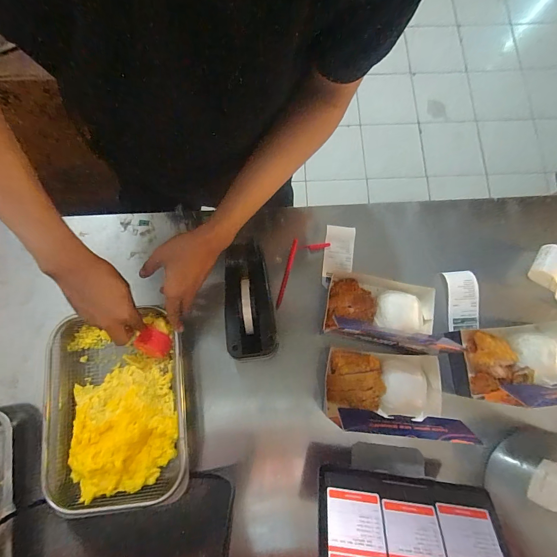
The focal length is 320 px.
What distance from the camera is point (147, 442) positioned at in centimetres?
48.7

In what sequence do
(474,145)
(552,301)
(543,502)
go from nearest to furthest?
1. (543,502)
2. (552,301)
3. (474,145)

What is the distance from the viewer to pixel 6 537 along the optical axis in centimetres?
45.0

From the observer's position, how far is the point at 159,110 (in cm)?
52.3

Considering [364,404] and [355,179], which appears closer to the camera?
[364,404]

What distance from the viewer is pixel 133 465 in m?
0.483

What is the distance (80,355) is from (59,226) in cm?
25.4

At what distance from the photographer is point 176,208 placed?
2.010ft

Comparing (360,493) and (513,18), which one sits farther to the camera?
(513,18)

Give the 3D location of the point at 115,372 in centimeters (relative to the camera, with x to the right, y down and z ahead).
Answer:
(-27.4, 15.9, 52.8)

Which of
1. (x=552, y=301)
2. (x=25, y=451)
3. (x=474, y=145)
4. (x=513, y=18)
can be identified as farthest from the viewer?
(x=513, y=18)

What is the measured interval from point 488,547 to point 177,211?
702mm

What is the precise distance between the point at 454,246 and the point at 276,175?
0.397 m

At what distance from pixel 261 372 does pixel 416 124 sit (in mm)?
1515

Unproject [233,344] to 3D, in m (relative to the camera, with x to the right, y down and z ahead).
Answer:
(-0.069, 0.100, 0.479)

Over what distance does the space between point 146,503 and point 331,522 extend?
0.878ft

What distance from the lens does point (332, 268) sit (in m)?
0.603

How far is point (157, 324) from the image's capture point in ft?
1.725

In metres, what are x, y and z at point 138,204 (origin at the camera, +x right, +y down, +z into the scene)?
(-0.265, -0.140, 0.601)

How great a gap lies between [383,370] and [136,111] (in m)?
0.585

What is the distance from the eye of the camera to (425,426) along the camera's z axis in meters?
0.416

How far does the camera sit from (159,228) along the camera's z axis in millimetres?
611
